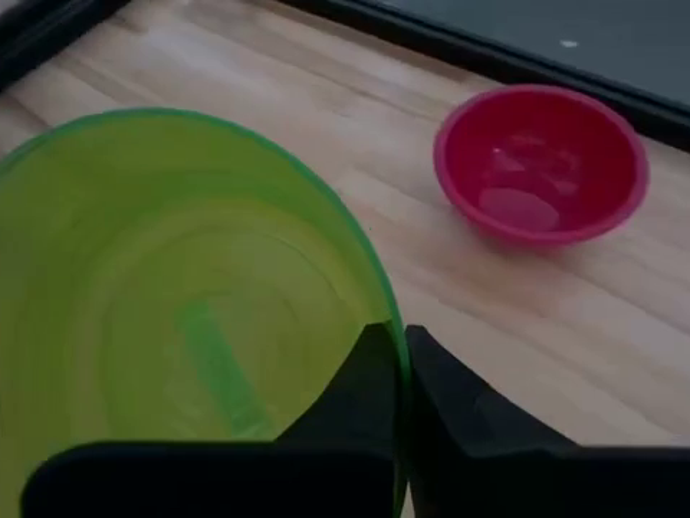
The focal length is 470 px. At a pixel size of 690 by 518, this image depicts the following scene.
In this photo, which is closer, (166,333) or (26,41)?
(166,333)

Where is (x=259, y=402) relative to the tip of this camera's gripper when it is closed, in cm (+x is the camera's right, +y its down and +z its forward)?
(-3.8, 2.5, 3.7)

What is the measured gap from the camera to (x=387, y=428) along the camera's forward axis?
6.2 centimetres

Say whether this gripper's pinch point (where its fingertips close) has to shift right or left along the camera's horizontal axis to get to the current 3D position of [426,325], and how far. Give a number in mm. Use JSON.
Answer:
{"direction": "right", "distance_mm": 35}

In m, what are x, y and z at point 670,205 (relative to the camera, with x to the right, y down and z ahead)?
(0.208, -0.034, 0.296)

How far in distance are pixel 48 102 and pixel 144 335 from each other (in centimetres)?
36.4

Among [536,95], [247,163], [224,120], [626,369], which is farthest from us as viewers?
[224,120]

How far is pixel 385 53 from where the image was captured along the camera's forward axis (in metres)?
0.40

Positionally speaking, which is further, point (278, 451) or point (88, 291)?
point (88, 291)

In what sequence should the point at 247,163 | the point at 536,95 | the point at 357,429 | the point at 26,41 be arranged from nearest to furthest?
the point at 357,429 → the point at 247,163 → the point at 536,95 → the point at 26,41

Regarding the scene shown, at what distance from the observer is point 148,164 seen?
130mm

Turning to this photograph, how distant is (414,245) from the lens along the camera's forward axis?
0.980 feet

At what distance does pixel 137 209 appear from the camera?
13.7 centimetres

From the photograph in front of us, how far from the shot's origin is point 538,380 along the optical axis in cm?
24.8

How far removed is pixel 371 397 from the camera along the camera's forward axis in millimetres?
70

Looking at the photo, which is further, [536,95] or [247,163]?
[536,95]

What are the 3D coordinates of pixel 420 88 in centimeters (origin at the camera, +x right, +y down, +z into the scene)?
(6.0, -13.5, 37.2)

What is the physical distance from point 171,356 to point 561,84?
1.096 ft

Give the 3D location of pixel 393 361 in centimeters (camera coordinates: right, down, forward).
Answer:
(0.9, 1.9, 8.5)

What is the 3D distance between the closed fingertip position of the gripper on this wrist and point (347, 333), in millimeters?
31

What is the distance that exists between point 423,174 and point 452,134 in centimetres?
4.9

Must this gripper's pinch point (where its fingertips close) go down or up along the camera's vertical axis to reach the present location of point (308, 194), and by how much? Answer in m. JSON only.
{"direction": "up", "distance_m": 0.037}

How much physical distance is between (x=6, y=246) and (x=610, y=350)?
273 millimetres

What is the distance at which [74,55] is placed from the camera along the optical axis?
1.448ft

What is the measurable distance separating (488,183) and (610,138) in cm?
7.4

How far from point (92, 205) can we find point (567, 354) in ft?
0.78

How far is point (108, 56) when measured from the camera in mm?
435
